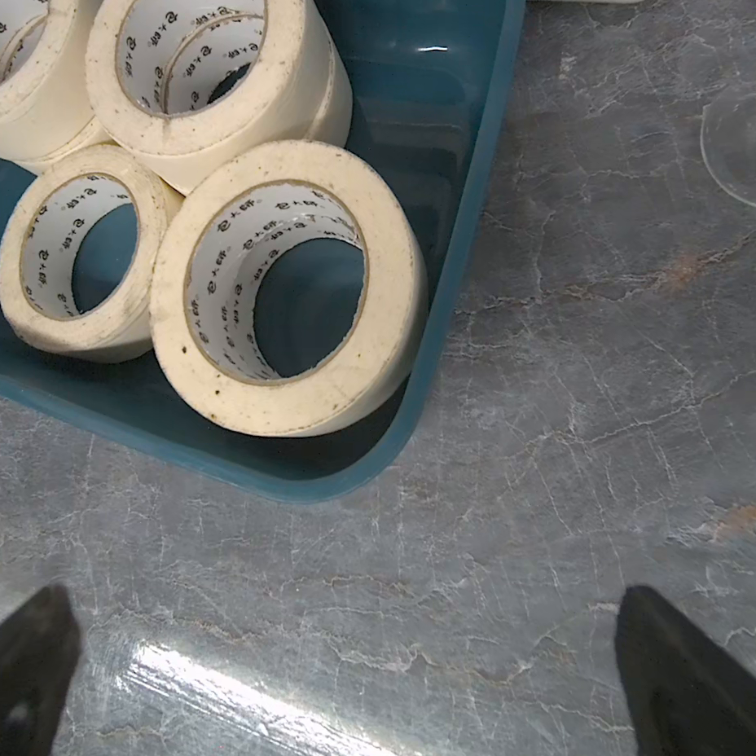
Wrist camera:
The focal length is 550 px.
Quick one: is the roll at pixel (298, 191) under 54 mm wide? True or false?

False

